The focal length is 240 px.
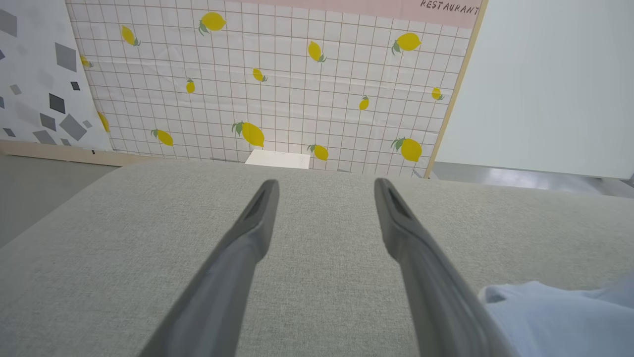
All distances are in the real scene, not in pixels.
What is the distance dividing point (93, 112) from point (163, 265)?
100.2cm

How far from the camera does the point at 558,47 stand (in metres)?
0.835

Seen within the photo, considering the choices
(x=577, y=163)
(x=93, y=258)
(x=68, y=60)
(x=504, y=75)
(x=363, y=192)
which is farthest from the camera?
(x=577, y=163)

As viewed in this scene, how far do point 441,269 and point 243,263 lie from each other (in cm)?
5.7

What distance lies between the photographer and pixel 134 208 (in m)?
0.292

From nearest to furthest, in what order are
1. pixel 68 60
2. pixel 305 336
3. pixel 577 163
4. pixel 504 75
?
pixel 305 336 → pixel 68 60 → pixel 504 75 → pixel 577 163

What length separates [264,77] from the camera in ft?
2.592

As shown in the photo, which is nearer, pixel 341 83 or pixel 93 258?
pixel 93 258

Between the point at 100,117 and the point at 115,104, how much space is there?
3.78 inches

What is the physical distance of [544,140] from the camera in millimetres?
1020

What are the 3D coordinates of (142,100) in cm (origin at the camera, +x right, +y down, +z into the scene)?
(-62.0, -24.6, 84.8)

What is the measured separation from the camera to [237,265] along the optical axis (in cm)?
7.1

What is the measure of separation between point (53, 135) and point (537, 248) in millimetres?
1523

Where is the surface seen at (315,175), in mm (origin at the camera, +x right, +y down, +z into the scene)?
(0, 9, 395)

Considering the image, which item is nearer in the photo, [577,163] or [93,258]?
[93,258]

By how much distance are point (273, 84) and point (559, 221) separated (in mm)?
767

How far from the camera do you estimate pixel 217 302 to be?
61 millimetres

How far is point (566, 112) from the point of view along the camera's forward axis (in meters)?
0.953

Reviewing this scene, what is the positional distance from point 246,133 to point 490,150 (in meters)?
1.049

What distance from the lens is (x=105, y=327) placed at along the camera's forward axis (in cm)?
17.2

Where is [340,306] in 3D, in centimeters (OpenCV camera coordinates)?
(2.0, 11.3, 19.6)

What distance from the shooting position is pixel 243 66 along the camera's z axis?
30.43 inches
